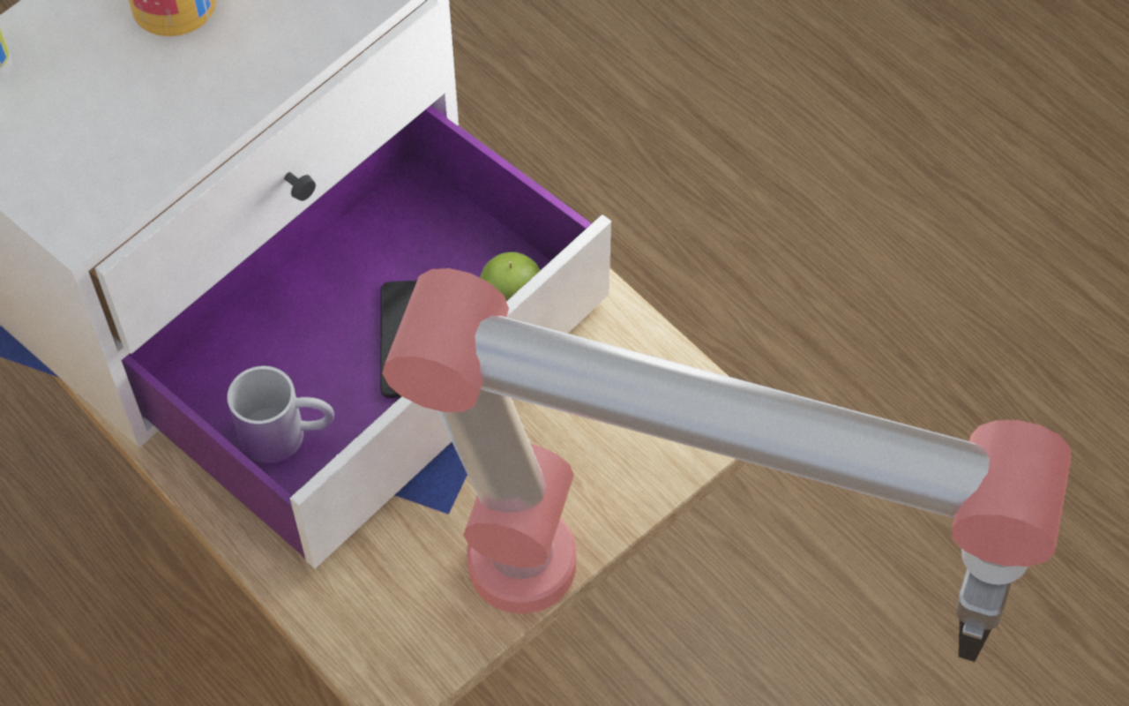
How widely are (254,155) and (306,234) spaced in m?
0.284

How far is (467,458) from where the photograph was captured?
5.893ft

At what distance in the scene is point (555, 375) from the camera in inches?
65.07

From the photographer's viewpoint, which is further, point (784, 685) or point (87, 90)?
point (784, 685)

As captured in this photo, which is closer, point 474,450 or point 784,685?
point 474,450

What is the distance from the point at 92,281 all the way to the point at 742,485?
1148 mm

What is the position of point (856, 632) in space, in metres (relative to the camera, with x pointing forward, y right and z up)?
(2.658, 0.388, -0.370)

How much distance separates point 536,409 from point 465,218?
0.821 feet

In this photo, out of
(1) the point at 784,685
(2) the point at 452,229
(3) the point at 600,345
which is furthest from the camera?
(1) the point at 784,685

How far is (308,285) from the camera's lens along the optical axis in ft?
7.173

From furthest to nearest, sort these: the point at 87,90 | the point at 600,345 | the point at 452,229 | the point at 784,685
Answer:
the point at 784,685
the point at 452,229
the point at 87,90
the point at 600,345

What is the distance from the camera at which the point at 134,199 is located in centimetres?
186.5

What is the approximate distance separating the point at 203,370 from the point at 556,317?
0.380m

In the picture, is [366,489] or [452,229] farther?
[452,229]

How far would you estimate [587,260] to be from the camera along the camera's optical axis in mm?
2078

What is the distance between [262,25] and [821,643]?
1166 millimetres

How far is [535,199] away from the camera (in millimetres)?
2129

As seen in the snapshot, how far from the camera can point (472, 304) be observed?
1670 millimetres

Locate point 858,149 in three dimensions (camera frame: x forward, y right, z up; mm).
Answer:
(3080, 452, 312)

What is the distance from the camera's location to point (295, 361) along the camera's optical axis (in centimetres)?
213.5

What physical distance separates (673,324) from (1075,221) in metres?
0.634

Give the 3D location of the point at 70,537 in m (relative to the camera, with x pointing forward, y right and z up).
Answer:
(2.737, -0.675, -0.252)

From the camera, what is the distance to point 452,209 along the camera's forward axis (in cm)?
223.9
